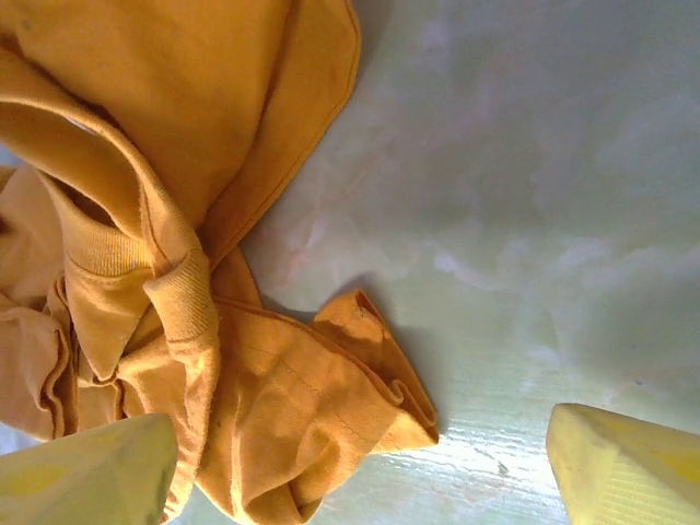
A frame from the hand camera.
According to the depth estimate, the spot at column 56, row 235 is 19 centimeters from the camera.
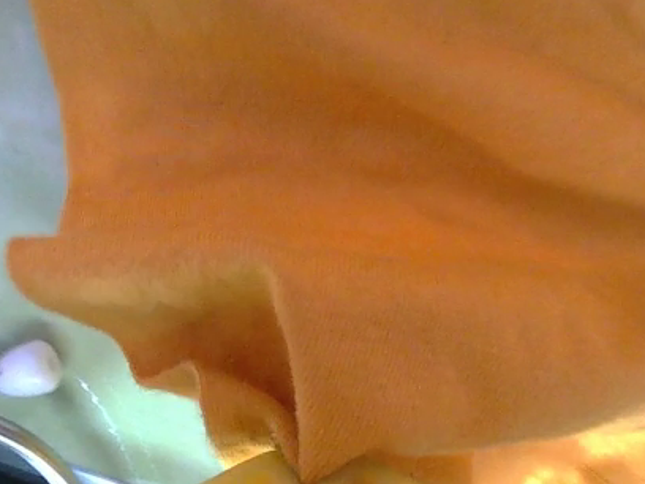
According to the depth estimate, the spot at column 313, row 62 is 11 centimeters from the camera.
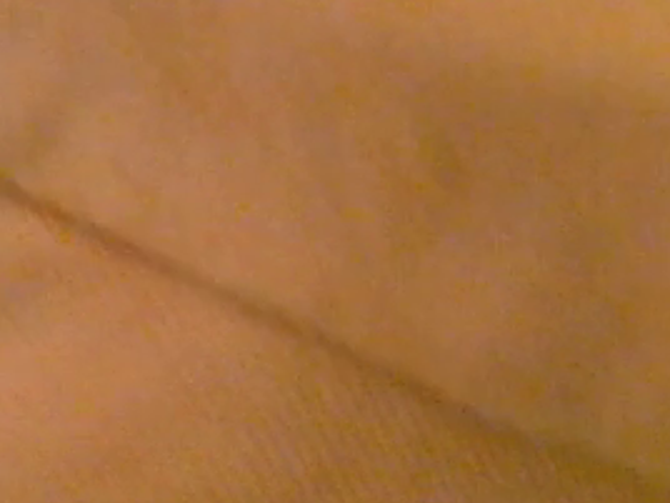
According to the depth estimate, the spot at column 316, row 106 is 7 centimeters from the camera.
